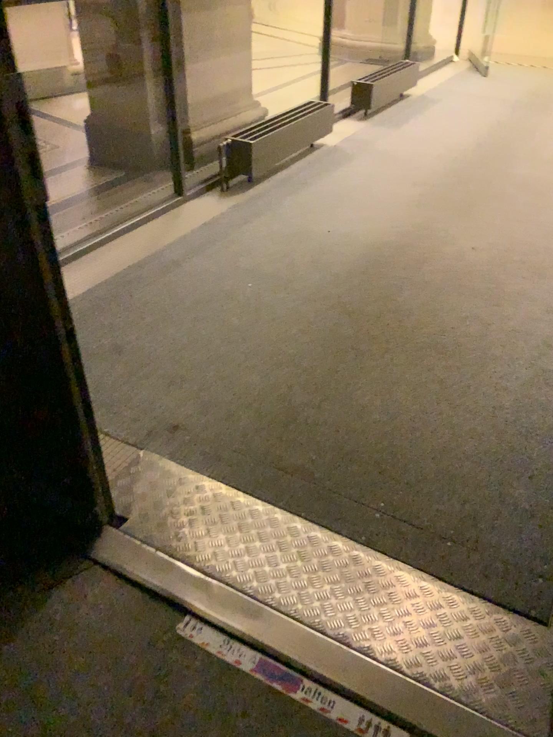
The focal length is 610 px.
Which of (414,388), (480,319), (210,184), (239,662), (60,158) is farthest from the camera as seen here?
(60,158)

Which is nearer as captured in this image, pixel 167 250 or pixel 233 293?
pixel 233 293

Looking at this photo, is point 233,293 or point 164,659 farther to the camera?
point 233,293

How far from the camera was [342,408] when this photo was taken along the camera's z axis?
2113 millimetres

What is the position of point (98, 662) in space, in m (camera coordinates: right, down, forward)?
(-0.38, 0.65, 1.31)

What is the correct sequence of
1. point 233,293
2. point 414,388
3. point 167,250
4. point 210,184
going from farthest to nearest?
point 210,184, point 167,250, point 233,293, point 414,388

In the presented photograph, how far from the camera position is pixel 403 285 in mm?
2848

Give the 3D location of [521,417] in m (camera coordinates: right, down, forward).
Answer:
(0.83, 0.19, 2.06)

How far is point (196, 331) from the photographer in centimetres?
252

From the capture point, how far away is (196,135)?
14.1 feet

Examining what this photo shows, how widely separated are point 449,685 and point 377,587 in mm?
275

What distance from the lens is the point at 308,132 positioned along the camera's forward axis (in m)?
4.43

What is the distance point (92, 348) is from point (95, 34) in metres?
2.65

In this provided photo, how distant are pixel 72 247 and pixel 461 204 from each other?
226 cm

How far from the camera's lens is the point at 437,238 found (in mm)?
3266

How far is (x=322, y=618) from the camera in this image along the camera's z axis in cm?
141

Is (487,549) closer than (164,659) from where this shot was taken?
No

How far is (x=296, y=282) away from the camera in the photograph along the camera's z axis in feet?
9.39

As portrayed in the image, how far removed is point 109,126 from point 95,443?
3.31m

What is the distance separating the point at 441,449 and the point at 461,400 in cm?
28

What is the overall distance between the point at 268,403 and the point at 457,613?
3.08 feet

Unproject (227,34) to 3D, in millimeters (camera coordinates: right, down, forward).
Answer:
(-339, -2312, 4336)

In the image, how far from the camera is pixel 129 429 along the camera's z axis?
2018 mm
